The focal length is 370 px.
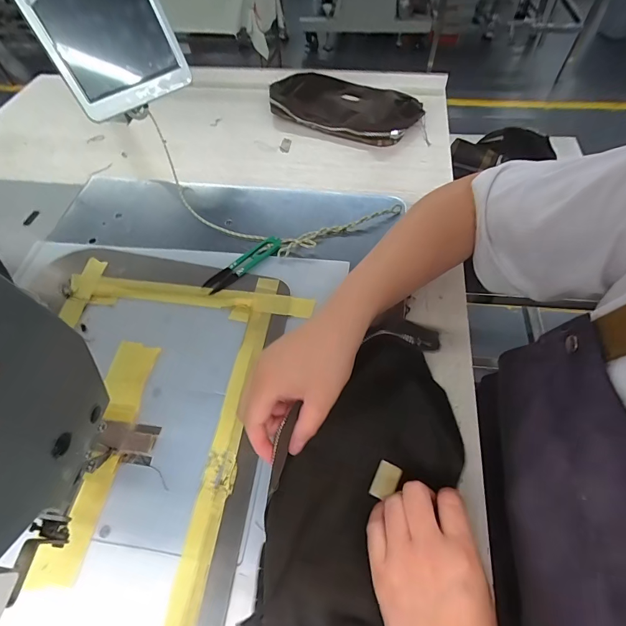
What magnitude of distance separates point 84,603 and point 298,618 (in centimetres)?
16.5

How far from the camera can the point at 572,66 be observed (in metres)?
2.009

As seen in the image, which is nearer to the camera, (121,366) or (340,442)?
(340,442)

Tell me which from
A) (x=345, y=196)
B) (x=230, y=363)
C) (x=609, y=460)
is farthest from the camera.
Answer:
(x=345, y=196)

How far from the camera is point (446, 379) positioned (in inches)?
14.29

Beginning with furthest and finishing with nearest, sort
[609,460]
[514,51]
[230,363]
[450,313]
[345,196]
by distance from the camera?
[514,51]
[345,196]
[450,313]
[230,363]
[609,460]

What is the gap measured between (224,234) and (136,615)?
378mm

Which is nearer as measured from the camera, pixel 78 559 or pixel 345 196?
pixel 78 559

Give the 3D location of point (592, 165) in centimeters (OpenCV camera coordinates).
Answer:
(20.4, -10.8, 26.8)

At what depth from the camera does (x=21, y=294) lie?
0.168 m

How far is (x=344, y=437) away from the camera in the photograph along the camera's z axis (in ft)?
1.023

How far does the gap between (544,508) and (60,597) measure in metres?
0.350

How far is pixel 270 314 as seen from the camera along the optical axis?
396 millimetres

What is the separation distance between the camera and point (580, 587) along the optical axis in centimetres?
19.5

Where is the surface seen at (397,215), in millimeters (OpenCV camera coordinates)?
(107, -124, 467)

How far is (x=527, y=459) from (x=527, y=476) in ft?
0.035

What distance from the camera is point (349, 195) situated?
51.2cm

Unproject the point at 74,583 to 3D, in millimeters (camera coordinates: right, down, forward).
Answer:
(-182, 207, 280)

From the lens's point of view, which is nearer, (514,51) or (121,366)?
(121,366)

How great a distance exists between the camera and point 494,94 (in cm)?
224.7

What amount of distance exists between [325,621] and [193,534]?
117mm

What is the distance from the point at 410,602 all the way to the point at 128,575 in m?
0.211

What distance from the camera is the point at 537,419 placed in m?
0.250
